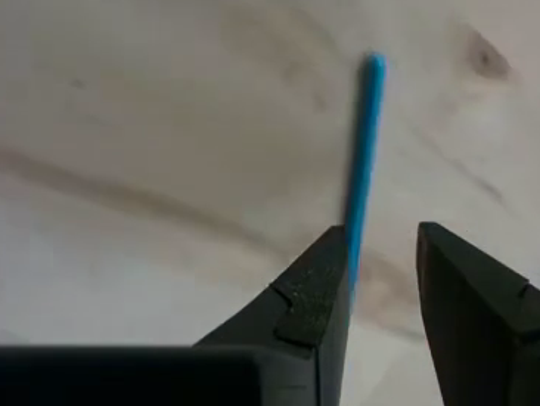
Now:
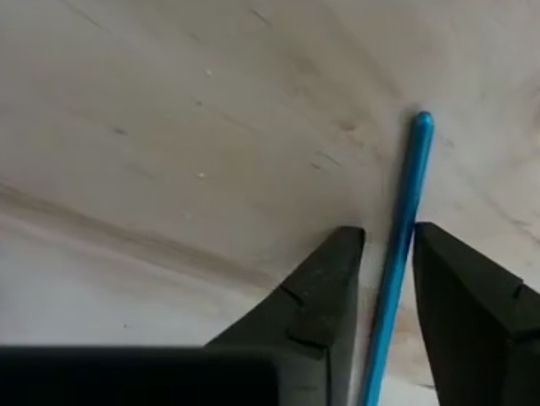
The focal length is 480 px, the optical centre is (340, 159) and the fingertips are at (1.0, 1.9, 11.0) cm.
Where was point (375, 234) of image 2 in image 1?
[333, 176]
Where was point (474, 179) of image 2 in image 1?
[414, 123]
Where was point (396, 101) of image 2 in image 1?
[336, 53]
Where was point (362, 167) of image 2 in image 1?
[316, 114]
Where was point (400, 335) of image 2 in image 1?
[364, 280]
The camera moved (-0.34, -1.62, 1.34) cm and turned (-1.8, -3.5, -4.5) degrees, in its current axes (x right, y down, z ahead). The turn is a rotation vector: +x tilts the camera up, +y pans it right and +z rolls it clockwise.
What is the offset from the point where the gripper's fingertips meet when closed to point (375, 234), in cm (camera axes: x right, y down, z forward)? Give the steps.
In image 1: (333, 176)
Lens distortion: small
Corrected for the turn = (333, 176) rotated by (1.8, 3.5, 4.5) degrees = (362, 161)
Shift in y = 161 - 234 = -73 px
Pixels from centre = 161 - 159 = 2 px
Depth = (focal length * move down - pixels from centre * move ahead) / shift = (480 * (-1.62) - 2 * 1.34) / (-73) = (-777.6 - 2.68) / (-73) = -780.28 / (-73) = 10.7 cm
Right of the camera = (x - centre x) * depth / focal length = (375 - 340) * 10.7 / 480 = 0.8 cm
Down from the camera = (y - centre y) * depth / focal length = (234 - 159) * 10.7 / 480 = 1.7 cm
Offset = (right, down, depth) - fingertips = (0.8, 1.7, 10.7) - (1.0, 1.9, 11.0) = (-0.2, -0.2, -0.3) cm
If I closed now, would that point be between the fingertips? yes
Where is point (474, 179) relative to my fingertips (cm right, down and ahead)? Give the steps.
In image 1: (414, 123)
Lens distortion: small
Corrected for the turn = (414, 123) rotated by (1.8, 3.5, 4.5) degrees = (448, 114)
Shift in y = 114 - 179 = -65 px
Pixels from centre = 114 - 159 = -45 px
Depth = (focal length * move down - pixels from centre * move ahead) / shift = (480 * (-1.62) - (-45) * 1.34) / (-65) = (-777.6 - (-60.3)) / (-65) = -717.3 / (-65) = 11.0 cm
Right of the camera = (x - centre x) * depth / focal length = (474 - 340) * 11.0 / 480 = 3.1 cm
Down from the camera = (y - centre y) * depth / focal length = (179 - 159) * 11.0 / 480 = 0.5 cm
Offset = (right, down, depth) - fingertips = (3.1, 0.5, 11.0) - (1.0, 1.9, 11.0) = (2.1, -1.4, 0.0) cm
If I closed now, would that point be between the fingertips? maybe
